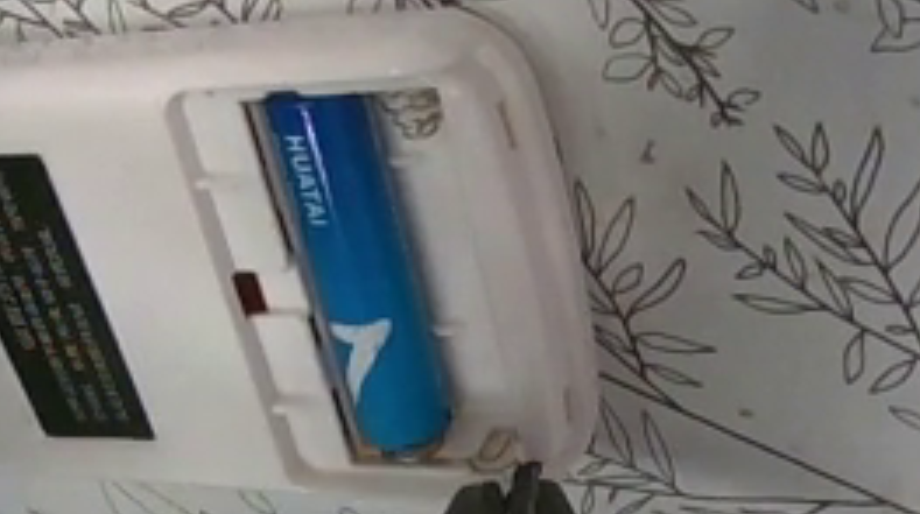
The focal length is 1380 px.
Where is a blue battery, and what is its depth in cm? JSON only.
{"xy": [327, 152], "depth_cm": 13.5}
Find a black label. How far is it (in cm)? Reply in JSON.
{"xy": [1, 204], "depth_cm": 14.9}
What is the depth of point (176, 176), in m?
0.14
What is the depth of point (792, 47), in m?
0.13
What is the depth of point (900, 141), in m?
0.13
